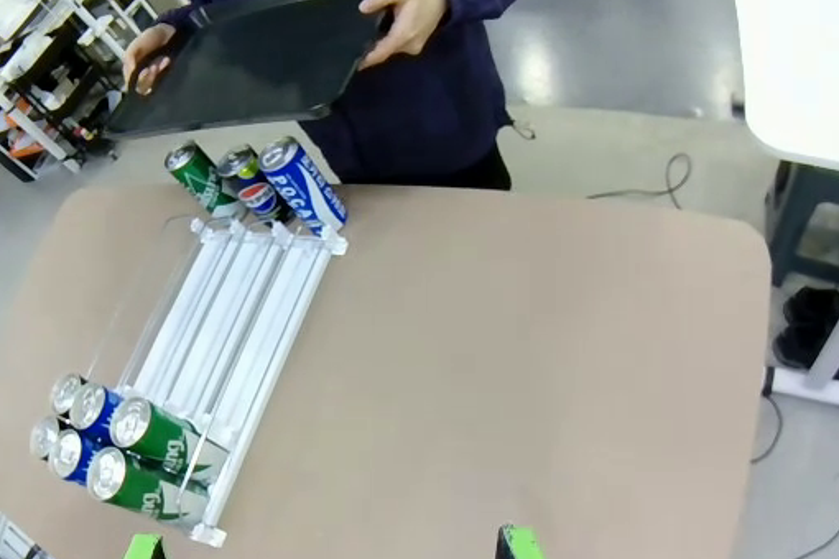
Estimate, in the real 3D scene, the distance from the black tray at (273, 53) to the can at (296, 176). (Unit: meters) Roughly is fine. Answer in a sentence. As the crow flies, the black tray at (273, 53) to the can at (296, 176) is 0.14 meters.
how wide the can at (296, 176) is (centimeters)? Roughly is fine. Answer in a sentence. From the image, the width of the can at (296, 176) is estimated at 5 centimeters.
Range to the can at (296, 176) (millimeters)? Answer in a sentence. The can at (296, 176) sits 638 millimeters from the camera.
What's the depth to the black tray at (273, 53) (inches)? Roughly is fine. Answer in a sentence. Measured from the camera, the black tray at (273, 53) is 22 inches away.
